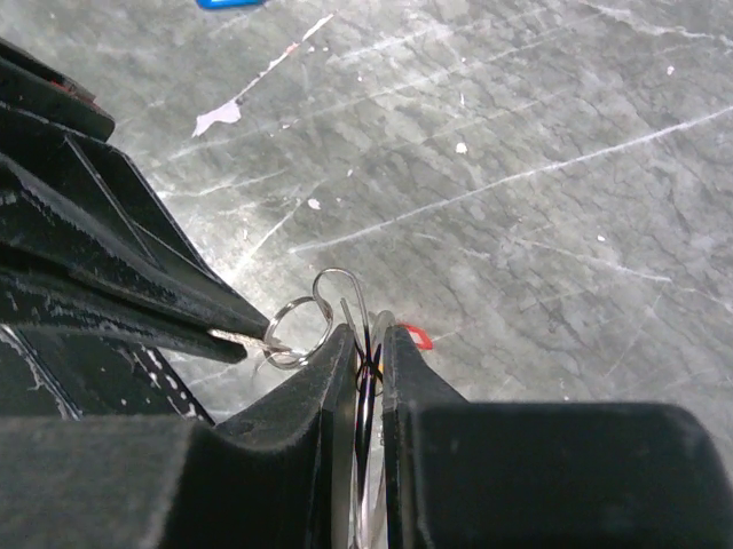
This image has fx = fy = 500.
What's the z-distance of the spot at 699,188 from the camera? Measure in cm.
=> about 27.7 centimetres
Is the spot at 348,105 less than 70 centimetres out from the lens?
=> yep
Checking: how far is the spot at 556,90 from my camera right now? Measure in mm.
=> about 288 millimetres
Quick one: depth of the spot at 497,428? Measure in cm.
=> about 3.3 centimetres
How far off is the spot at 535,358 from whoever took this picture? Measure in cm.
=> about 28.6 centimetres
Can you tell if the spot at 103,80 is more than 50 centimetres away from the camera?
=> nope
